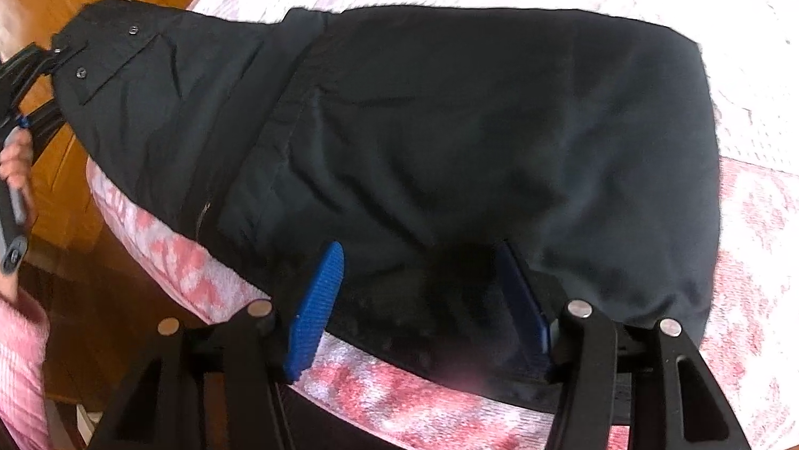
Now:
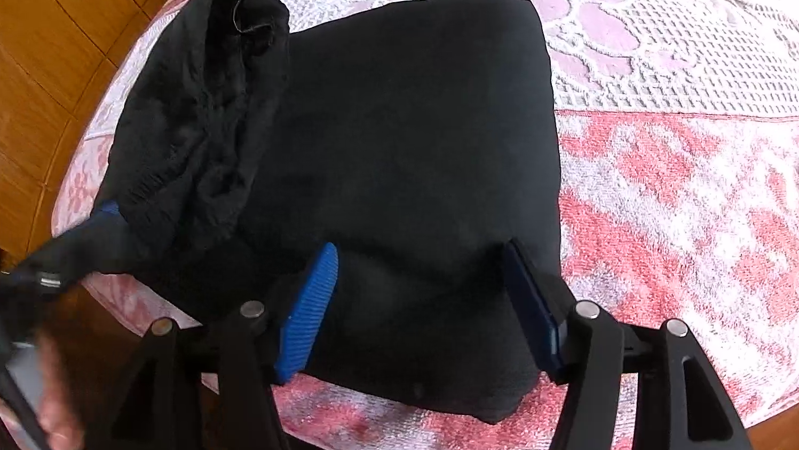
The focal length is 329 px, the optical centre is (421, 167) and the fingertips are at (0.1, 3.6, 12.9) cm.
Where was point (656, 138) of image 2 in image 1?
[765, 191]
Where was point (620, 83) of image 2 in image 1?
[743, 134]
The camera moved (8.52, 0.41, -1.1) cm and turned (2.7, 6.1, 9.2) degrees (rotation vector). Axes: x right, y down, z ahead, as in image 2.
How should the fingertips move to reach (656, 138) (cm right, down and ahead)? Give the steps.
In image 1: (765, 191)
Lens distortion: too large to triangulate
Depth: about 17.7 cm
Right of the camera: about 15.6 cm
Down from the camera: about -2.0 cm
Offset = (right, down, depth) - fingertips = (15.6, -2.0, 17.7) - (0.1, 3.6, 12.9) = (15.5, -5.6, 4.8) cm
If I closed now, would that point be between the fingertips? no
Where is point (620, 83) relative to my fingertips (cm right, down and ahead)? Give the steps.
In image 1: (743, 134)
Lens distortion: too large to triangulate
Depth: about 20.3 cm
Right of the camera: about 14.6 cm
Down from the camera: about -6.1 cm
Offset = (right, down, depth) - fingertips = (14.6, -6.1, 20.3) - (0.1, 3.6, 12.9) = (14.5, -9.7, 7.4) cm
If I closed now, would that point be between the fingertips? no
